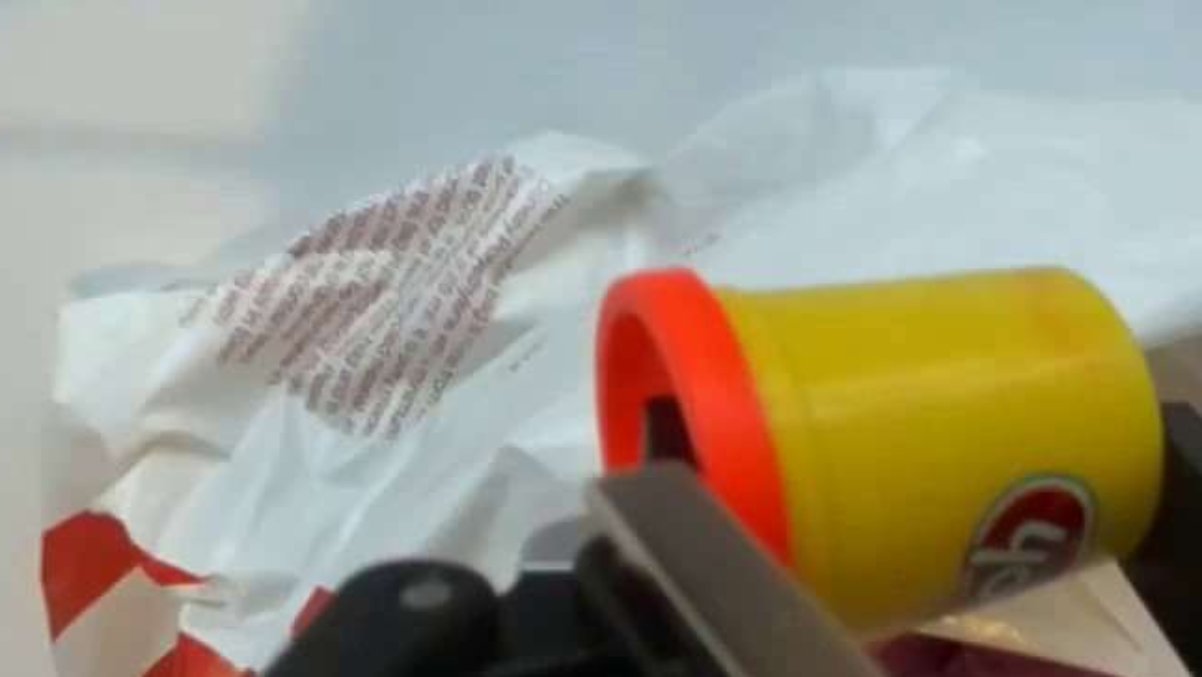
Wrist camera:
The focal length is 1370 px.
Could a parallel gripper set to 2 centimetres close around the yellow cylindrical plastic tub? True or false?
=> False
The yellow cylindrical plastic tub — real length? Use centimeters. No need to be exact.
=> Roughly 7 centimetres
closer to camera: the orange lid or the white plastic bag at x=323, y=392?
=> The orange lid
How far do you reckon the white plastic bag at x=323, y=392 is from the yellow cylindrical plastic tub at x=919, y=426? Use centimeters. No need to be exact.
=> Roughly 20 centimetres
